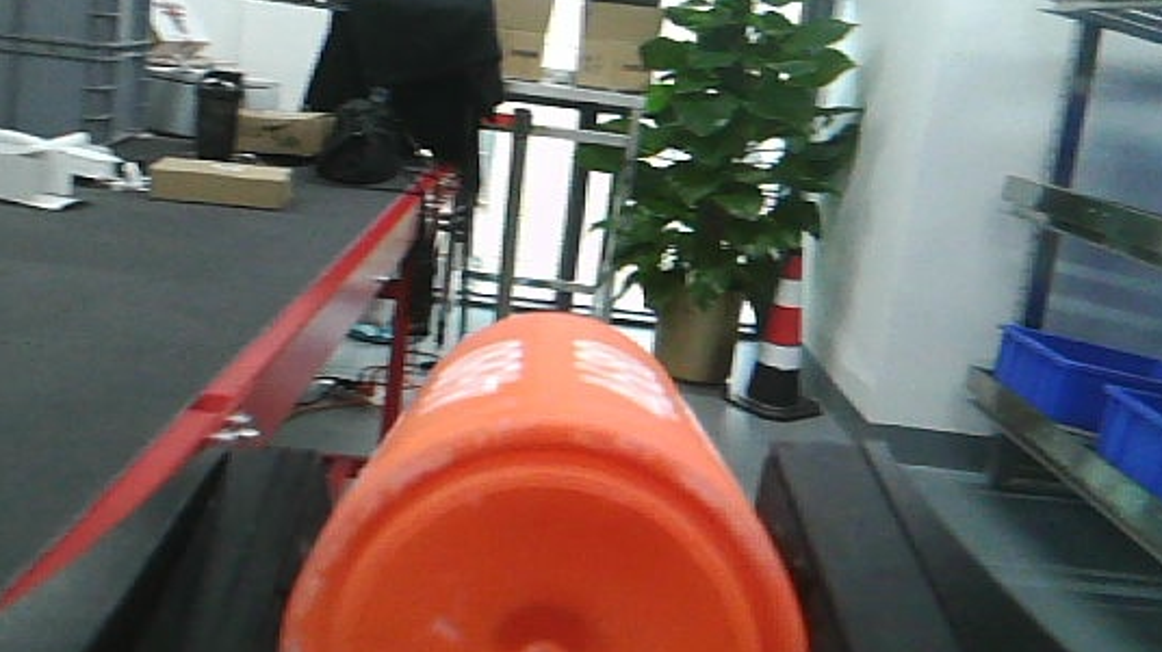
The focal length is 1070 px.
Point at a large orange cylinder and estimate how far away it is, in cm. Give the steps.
Location: (551, 605)
Endpoints: (315, 545), (772, 545)
Span in the image = 772 - 315 = 457 px
Physical span ~ 3.9 cm
Distance = focal length * physical span / span in the image = 1070 * 3.9 / 457 = 9.1 cm
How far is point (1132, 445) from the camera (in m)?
2.256
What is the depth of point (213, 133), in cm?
211.2
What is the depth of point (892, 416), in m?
2.955
